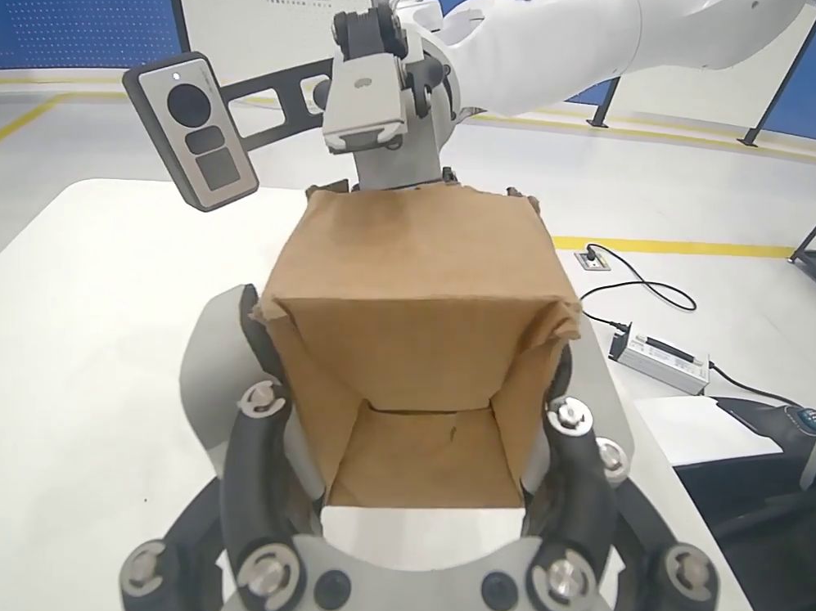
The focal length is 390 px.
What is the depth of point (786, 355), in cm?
133.2
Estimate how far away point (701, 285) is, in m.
1.585
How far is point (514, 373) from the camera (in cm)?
10.1
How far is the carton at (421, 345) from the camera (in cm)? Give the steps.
Physical size ≈ 6.8 cm
Endpoints: (275, 345), (565, 345)
Size in pixels = 565 − 275 = 290 px
Distance = focal length × physical size ÷ size in pixels = 390 × 6.8 ÷ 290 = 9.1 cm
